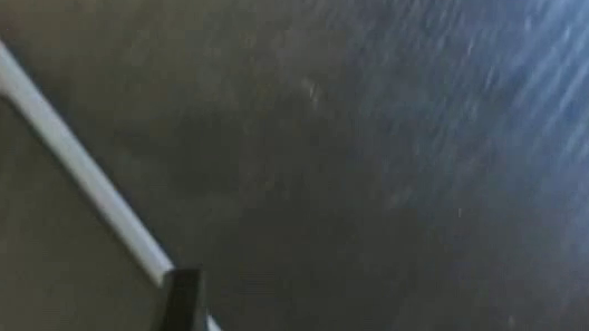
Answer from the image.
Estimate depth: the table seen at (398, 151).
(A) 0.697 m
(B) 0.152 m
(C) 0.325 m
(C) 0.325 m

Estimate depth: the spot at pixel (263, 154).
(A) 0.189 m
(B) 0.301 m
(B) 0.301 m

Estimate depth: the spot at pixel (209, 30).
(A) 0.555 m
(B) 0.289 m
(B) 0.289 m

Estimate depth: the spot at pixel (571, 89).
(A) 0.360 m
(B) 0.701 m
(A) 0.360 m

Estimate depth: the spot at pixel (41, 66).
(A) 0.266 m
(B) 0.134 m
(A) 0.266 m

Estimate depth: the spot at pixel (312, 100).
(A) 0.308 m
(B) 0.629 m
(A) 0.308 m

